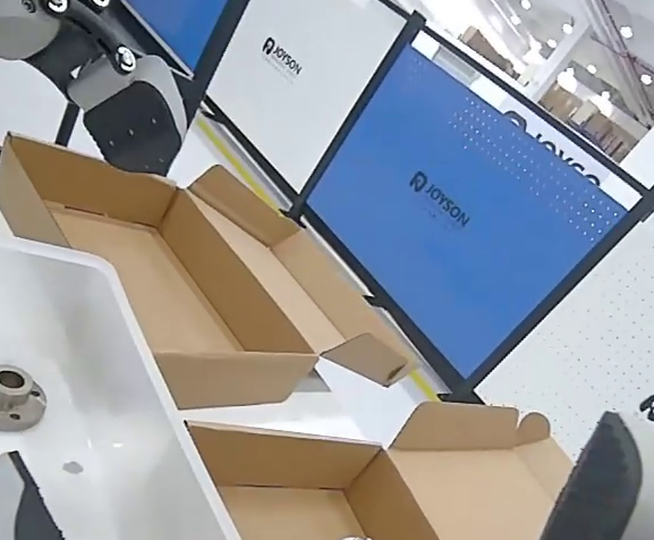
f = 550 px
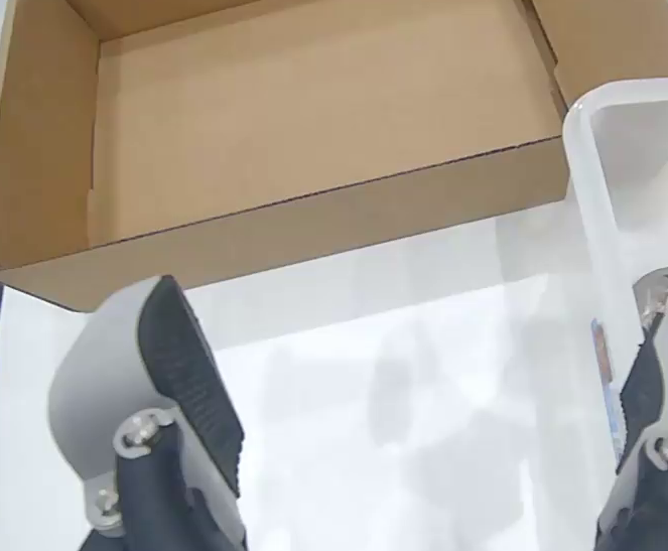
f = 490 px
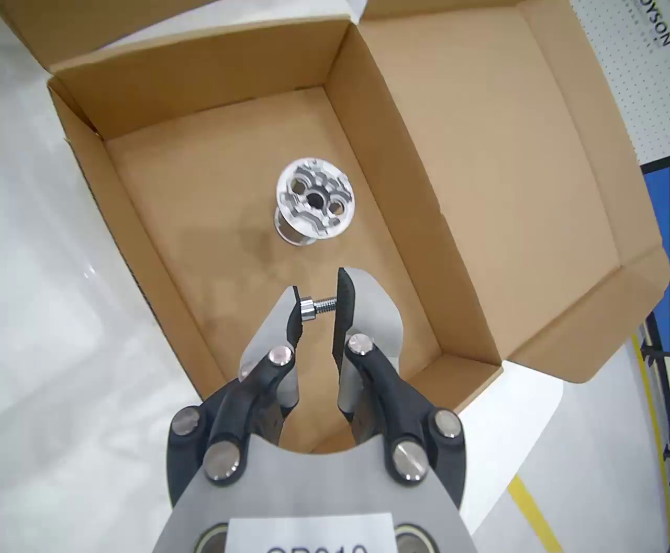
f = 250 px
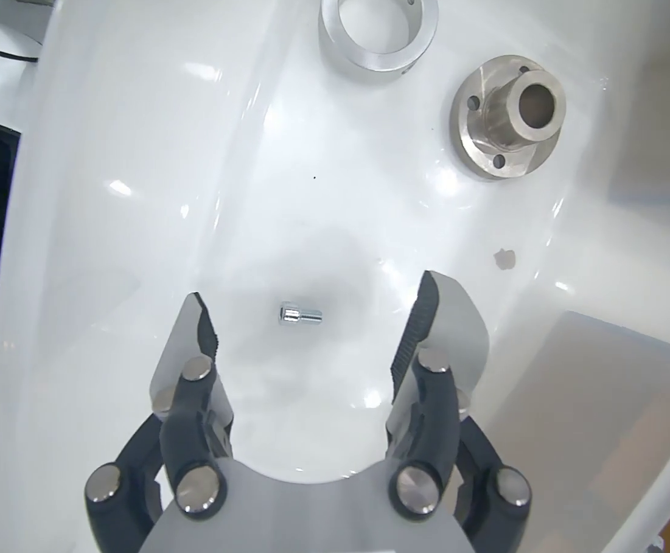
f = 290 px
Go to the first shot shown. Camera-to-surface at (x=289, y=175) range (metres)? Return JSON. {"estimate_m": 3.9}
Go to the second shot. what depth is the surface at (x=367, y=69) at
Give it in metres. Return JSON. {"estimate_m": 0.3}
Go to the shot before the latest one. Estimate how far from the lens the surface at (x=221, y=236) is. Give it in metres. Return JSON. {"estimate_m": 0.2}
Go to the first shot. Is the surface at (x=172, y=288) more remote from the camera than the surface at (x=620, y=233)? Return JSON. {"estimate": false}
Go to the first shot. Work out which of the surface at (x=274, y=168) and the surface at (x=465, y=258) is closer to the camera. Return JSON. {"estimate": "surface at (x=465, y=258)"}
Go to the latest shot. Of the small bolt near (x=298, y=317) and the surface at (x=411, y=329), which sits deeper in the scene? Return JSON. {"estimate": "small bolt near (x=298, y=317)"}
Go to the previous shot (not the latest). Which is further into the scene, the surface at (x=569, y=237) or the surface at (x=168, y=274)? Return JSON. {"estimate": "surface at (x=569, y=237)"}
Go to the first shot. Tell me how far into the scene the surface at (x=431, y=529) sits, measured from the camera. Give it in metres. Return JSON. {"estimate_m": 0.4}
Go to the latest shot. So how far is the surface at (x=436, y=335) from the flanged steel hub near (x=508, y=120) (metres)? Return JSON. {"estimate_m": 0.1}
